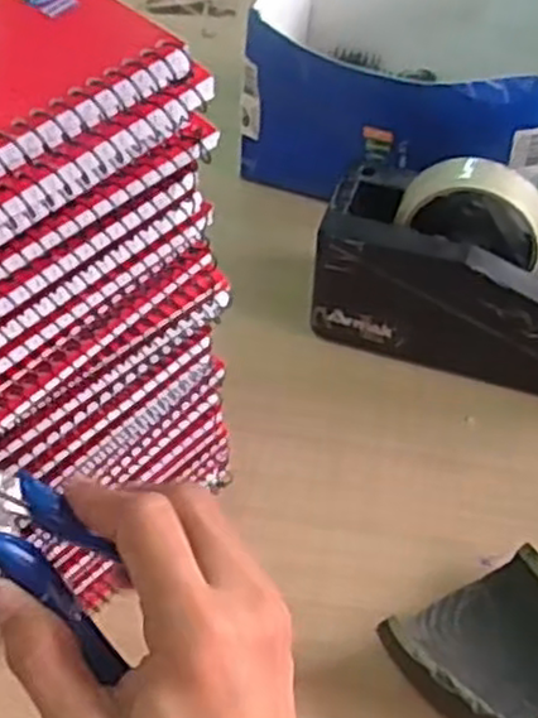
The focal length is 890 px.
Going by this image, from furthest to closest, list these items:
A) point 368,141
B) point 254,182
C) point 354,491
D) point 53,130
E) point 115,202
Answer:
point 254,182, point 368,141, point 354,491, point 115,202, point 53,130

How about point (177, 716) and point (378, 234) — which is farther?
point (378, 234)

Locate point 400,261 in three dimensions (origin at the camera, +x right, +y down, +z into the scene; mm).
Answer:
(78, -57, 519)

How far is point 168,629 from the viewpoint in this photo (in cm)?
26.4

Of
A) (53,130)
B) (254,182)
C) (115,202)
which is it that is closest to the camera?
(53,130)

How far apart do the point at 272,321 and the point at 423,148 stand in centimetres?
15.5

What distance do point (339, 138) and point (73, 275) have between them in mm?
352

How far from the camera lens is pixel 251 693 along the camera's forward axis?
0.273 m

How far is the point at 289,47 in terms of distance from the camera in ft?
1.890

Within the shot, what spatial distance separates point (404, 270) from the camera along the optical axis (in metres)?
0.522

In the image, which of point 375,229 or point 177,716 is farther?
point 375,229

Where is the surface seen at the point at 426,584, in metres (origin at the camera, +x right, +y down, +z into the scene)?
(0.086, 0.123, 0.480)

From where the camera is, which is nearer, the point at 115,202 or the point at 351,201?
the point at 115,202

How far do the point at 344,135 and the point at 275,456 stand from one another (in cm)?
22.5

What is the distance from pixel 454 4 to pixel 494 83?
221 millimetres

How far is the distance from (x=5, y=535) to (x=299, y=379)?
0.309 metres

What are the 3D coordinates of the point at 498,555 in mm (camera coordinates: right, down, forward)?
(128, 110, 487)

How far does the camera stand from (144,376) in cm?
37.0

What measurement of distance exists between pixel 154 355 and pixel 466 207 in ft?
0.801

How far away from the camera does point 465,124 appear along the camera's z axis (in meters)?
0.554

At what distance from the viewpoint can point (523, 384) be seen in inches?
22.20

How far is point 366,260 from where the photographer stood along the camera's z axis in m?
0.524

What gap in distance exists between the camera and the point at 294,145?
0.637 meters
